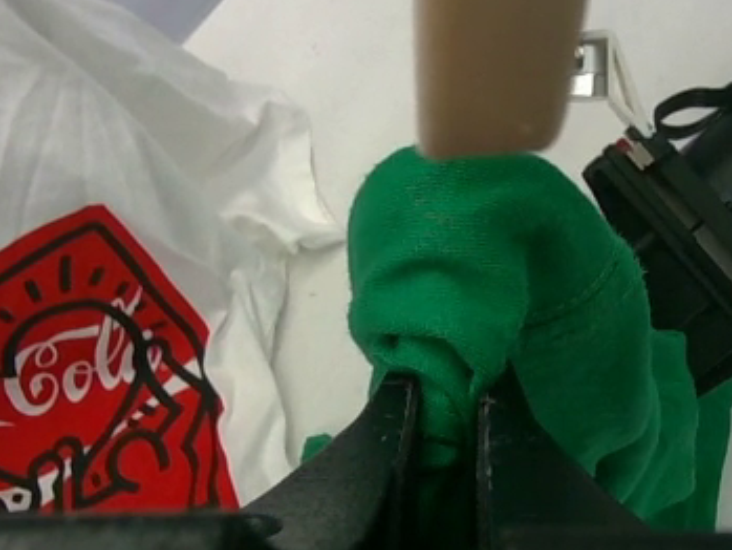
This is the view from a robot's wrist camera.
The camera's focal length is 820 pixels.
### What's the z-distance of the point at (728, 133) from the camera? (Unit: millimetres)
around 311 millimetres

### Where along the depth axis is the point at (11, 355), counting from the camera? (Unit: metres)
around 0.533 metres

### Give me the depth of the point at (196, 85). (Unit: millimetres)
around 563 millimetres

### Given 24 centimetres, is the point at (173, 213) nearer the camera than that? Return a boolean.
false

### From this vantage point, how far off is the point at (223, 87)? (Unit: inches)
around 24.2 inches

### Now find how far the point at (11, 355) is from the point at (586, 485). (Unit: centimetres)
around 50.4 centimetres

